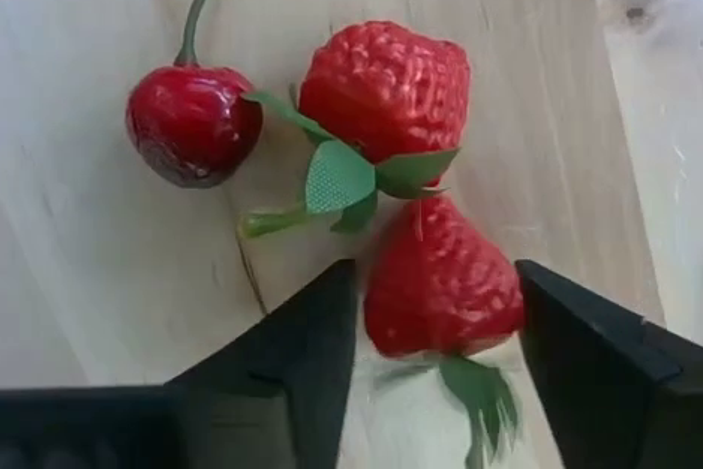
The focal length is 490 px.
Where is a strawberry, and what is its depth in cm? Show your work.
Pixel: (444, 298)
Edge pixels: (440, 195), (444, 352)
Size in the image = √((444 − 440)² + (352 − 195)²) = 157 px
Actual size ≈ 3.0 cm
Depth = focal length × actual size ÷ size in the image = 490 × 3.0 ÷ 157 = 9.4 cm
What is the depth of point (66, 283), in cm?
9.9
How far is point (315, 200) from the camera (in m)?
0.07
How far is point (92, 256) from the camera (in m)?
0.10
